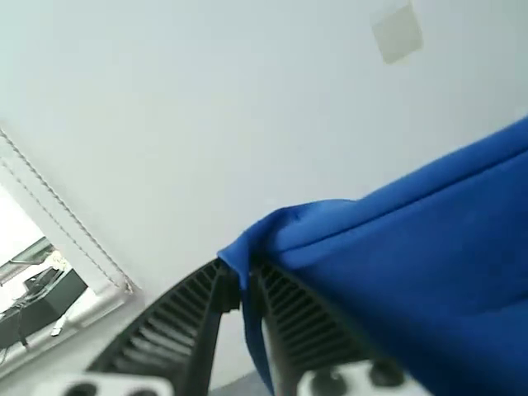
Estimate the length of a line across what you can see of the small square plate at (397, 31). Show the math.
Physical span ≈ 6.2 cm
Opposite edges: (377, 42), (418, 25)
Span in pixels = √((418 − 377)² + (42 − 25)²) = 44 px
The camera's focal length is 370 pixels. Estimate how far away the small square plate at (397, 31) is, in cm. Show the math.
Depth = focal length × physical span / span in pixels = 370 × 6.2 / 44 = 52.1 cm
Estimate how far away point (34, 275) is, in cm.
79.4
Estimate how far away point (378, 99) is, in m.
0.579
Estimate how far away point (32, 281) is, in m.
0.766
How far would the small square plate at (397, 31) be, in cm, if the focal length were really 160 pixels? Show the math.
Depth = focal length × physical span / span in pixels = 160 × 6.2 / 44 = 22.5 cm
